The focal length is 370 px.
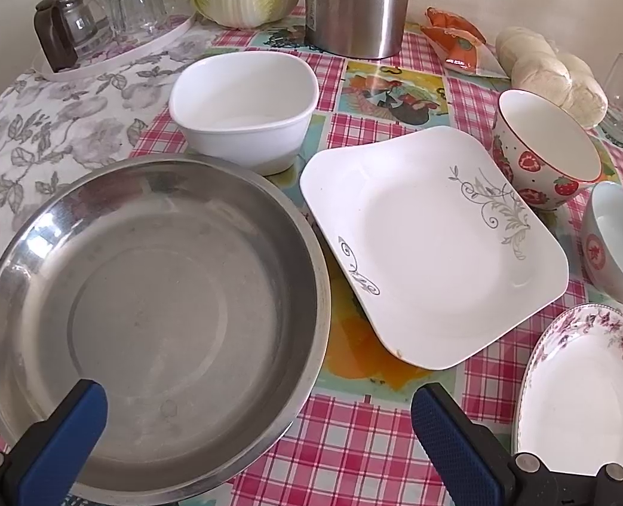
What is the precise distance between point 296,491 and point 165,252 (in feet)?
0.58

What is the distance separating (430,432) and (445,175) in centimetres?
23.3

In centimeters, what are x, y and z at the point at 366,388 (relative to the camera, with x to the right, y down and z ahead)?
(3.4, 7.8, 20.3)

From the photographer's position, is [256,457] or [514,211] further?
[514,211]

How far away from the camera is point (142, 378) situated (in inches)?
7.65

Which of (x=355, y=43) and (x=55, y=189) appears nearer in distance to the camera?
(x=55, y=189)

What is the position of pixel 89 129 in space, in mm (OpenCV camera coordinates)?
(-222, -132, 312)

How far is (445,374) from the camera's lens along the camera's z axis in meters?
0.21

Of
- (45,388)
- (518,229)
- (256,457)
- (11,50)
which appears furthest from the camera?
(11,50)

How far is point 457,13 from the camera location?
478 mm

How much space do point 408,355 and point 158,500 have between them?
5.73 inches

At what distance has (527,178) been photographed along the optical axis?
25.7cm

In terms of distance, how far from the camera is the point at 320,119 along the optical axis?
324 millimetres

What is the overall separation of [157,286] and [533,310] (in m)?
0.25

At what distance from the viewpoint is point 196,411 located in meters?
0.19

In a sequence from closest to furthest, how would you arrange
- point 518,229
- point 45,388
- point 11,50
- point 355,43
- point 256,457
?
point 256,457 → point 45,388 → point 518,229 → point 355,43 → point 11,50

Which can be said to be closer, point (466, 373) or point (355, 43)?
point (466, 373)

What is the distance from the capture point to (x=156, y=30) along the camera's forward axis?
1.313 ft

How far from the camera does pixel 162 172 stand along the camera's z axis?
0.25 metres

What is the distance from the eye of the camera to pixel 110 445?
168mm

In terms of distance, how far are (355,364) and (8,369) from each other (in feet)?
0.74

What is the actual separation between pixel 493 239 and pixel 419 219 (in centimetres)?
6.2

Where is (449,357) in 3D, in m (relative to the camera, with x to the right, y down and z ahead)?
(0.077, 0.056, 0.186)
